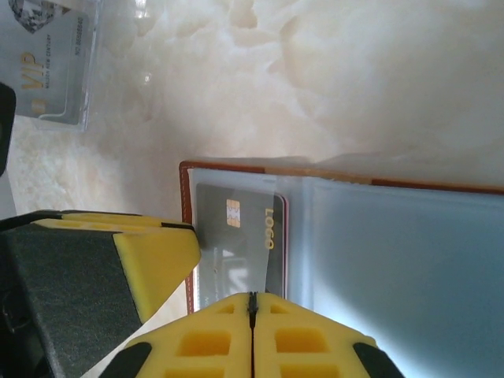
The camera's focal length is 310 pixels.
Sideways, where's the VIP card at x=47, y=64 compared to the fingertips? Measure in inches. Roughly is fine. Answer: 5 in to the left, approximately.
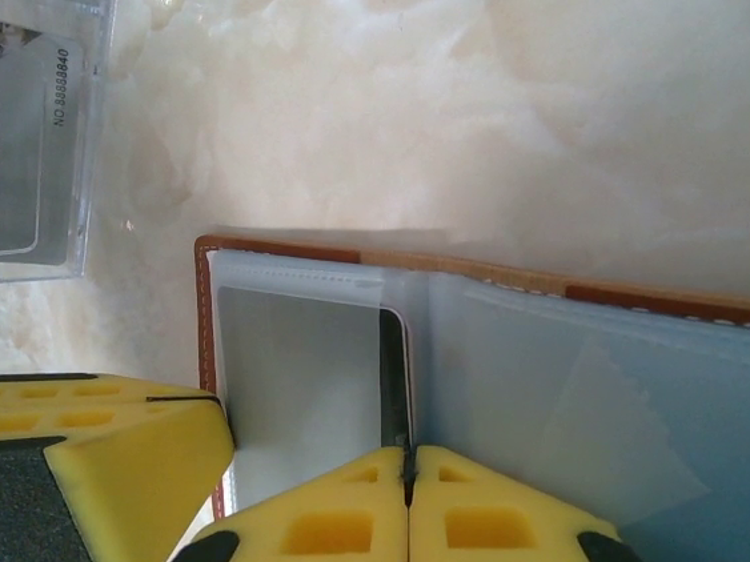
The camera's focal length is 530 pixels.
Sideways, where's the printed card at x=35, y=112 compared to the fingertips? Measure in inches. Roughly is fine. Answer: 5 in to the left, approximately.
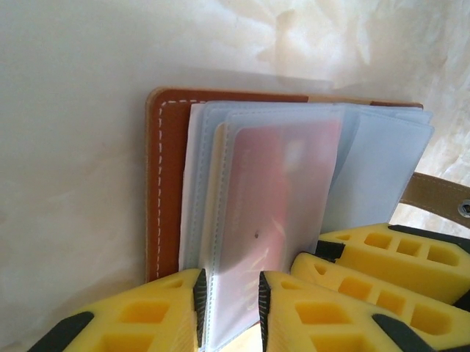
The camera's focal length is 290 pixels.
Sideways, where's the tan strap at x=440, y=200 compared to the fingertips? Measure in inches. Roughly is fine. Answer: 5 in to the right, approximately.
